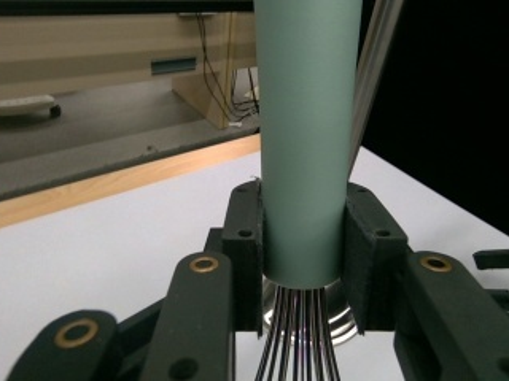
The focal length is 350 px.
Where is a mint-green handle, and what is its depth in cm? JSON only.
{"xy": [306, 27], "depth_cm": 7.3}
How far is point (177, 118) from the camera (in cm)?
195.1
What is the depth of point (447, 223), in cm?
51.2
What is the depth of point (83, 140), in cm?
165.9
